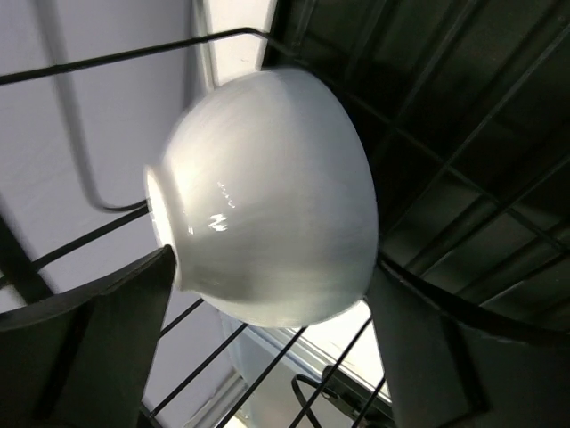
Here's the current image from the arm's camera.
Straight-line distance, gripper fingertips to the white bowl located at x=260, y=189?

40 mm, roughly.

